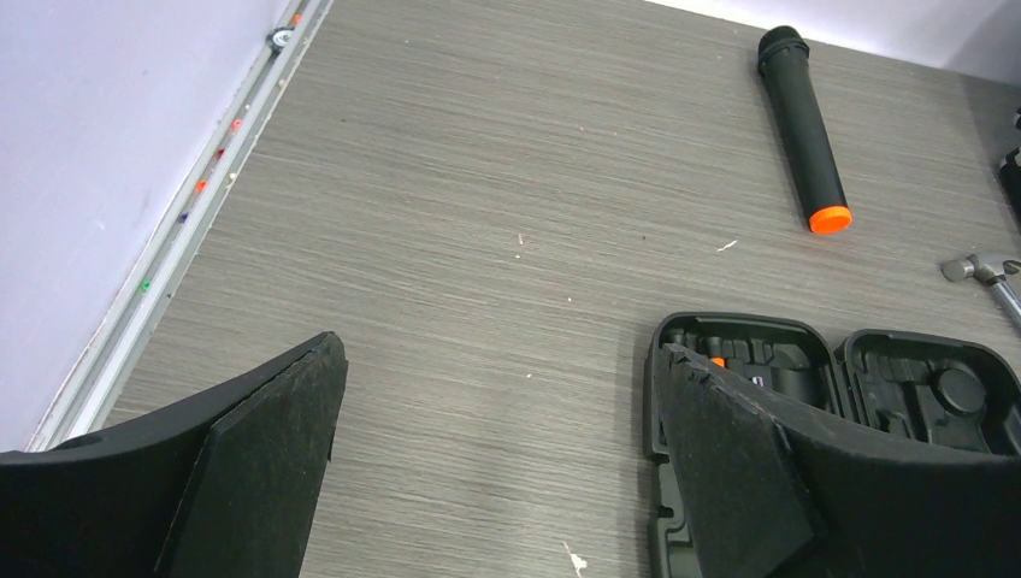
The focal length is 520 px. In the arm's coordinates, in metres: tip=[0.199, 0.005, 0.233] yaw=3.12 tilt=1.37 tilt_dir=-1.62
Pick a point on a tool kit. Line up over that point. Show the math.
Tool kit: at (920, 385)
Spot straight below the gripper: (464, 477)
Offset right in the image ≈ 0.351 m
Offset up in the image ≈ 0.070 m
Image right, in the arm's axes = (cos(yaw), sin(yaw)) = (cos(3.12), sin(3.12)) = (-1.000, 0.022)
Image up, in the arm's axes = (-sin(yaw), cos(yaw)) = (-0.022, -1.000)
Move = offset right · image right + offset up · image up = 0.351 · (-1.000, 0.022) + 0.070 · (-0.022, -1.000) = (-0.353, -0.062) m
New position = tip + move = (0.199, 0.005) + (-0.353, -0.062) = (-0.154, -0.057) m
Length of the move = √((-0.353)² + (-0.062)²) = 0.358 m
Lined up to begin with (within 0.02 m)? 0.358 ≥ 0.02, so no
